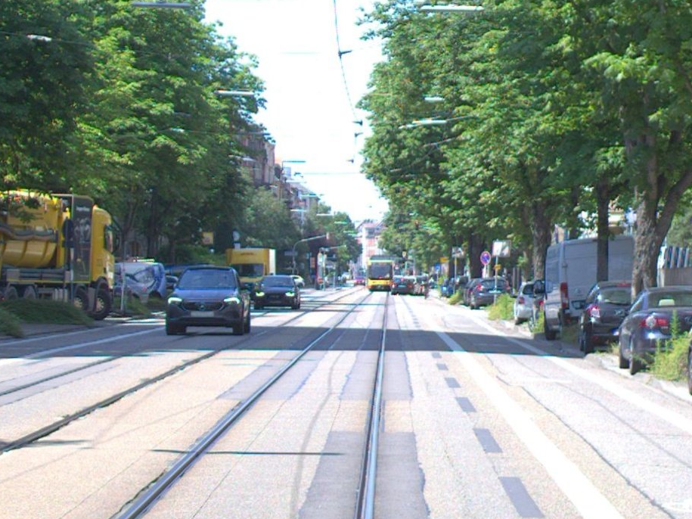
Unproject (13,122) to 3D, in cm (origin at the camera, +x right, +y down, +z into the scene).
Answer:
(-875, -360, 6869)

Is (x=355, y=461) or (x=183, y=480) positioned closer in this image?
(x=183, y=480)

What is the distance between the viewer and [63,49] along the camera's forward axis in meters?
70.5

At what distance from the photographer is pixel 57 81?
71.2 meters

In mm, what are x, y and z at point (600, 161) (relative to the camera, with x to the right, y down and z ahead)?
(5647, -2156, 57379)

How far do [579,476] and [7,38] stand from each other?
2044 inches

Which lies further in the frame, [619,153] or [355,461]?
[619,153]

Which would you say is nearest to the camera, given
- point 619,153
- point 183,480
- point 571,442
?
point 183,480

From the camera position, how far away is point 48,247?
76295 millimetres

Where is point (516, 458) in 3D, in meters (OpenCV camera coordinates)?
(1.42, 1.63, 21.40)

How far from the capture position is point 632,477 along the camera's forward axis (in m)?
20.1

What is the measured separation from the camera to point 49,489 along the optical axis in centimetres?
1782

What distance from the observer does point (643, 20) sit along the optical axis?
131ft

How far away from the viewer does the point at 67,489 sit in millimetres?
17842

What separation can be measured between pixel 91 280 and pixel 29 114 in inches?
432

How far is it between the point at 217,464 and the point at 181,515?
419 cm

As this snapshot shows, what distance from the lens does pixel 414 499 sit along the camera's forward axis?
17.5 meters

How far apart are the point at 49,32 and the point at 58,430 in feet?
152

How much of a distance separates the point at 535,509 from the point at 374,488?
6.05ft

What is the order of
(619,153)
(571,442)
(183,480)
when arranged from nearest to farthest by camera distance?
1. (183,480)
2. (571,442)
3. (619,153)

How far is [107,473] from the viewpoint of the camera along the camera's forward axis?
19.1 metres

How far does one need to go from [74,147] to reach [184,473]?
183 ft
